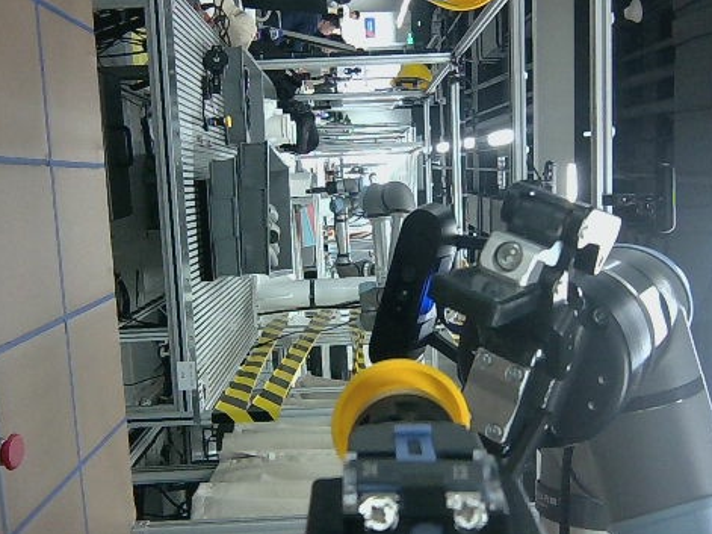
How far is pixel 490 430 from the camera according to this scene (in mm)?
244

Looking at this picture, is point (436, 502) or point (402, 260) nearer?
point (436, 502)

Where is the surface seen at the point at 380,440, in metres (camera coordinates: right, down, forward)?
(0.005, 0.037, 0.150)

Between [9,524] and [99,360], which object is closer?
[9,524]

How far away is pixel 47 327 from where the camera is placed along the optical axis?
1.026 meters

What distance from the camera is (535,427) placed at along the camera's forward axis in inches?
10.04

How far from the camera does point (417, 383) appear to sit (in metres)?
0.189

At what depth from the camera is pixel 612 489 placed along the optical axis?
0.404 m

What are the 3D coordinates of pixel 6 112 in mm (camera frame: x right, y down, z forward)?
(-460, -203, 925)

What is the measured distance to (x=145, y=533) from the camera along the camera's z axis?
1394 mm

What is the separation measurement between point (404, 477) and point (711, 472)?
32.4 centimetres

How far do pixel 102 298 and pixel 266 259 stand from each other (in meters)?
0.891

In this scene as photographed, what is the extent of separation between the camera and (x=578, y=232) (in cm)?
20.8

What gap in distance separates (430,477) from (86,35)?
4.158ft

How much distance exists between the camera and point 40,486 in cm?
97.7

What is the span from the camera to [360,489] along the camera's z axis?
0.432ft

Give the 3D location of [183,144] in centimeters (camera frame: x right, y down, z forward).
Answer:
(-47.3, -33.6, 192.7)

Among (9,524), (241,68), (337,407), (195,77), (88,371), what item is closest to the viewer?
(337,407)

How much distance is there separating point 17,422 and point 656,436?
2.682 ft

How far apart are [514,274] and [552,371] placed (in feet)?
0.204

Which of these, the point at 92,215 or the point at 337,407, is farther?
the point at 92,215

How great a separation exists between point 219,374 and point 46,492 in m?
1.294

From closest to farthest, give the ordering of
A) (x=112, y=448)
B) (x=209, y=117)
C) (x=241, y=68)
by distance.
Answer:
(x=112, y=448) < (x=209, y=117) < (x=241, y=68)
